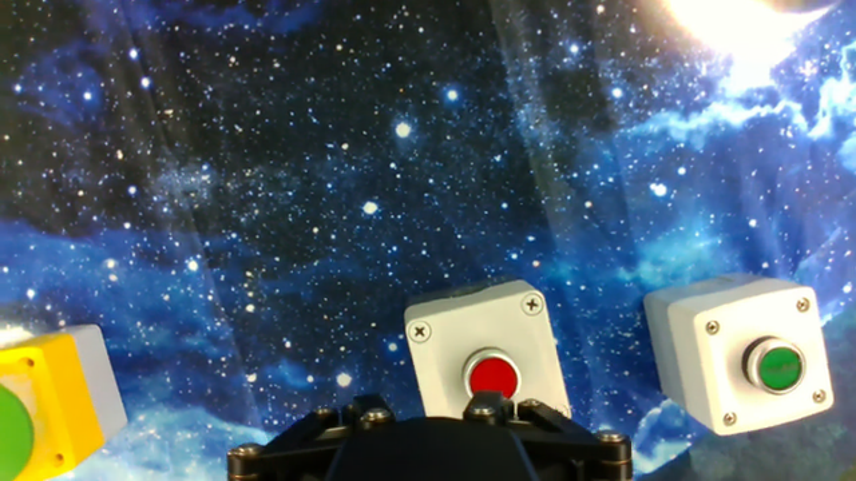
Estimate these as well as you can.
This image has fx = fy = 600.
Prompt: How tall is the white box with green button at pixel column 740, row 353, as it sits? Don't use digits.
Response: three inches

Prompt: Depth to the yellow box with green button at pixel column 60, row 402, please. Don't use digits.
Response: thirteen inches

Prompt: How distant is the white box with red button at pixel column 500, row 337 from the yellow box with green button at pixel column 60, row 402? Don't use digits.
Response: nine inches

